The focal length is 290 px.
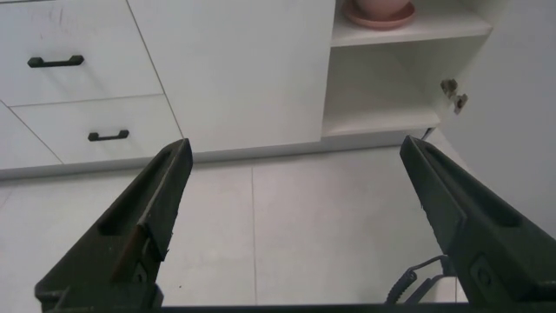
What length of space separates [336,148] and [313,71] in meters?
0.36

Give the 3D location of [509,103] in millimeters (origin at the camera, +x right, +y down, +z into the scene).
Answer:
(533, -130, 628)

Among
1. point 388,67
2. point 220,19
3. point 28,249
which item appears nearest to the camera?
point 220,19

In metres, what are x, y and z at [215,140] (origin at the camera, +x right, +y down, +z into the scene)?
(-0.172, -0.059, 0.808)

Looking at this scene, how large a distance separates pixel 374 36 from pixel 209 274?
69.6 cm

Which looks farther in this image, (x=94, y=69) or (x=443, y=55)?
(x=443, y=55)

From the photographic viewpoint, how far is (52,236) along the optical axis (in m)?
0.80

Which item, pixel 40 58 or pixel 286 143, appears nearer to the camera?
pixel 40 58

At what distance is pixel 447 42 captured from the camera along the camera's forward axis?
0.78 metres

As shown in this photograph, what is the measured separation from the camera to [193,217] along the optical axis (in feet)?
2.70

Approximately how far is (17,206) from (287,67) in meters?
0.92

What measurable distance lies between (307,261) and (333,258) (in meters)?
0.07

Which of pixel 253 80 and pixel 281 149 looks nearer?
pixel 253 80

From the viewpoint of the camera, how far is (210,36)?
581 millimetres

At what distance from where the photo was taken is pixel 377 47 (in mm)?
1126

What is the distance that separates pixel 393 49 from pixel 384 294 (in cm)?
84.9

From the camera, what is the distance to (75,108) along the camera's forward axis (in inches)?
26.85

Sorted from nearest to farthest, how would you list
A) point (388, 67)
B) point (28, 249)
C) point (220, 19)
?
point (220, 19), point (28, 249), point (388, 67)

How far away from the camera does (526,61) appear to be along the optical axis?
1.887 ft

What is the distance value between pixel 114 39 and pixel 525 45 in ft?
2.78

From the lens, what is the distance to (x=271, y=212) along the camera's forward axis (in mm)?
829

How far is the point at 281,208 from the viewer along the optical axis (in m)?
0.84

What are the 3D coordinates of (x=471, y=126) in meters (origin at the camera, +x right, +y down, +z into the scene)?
(0.525, -0.093, 0.743)
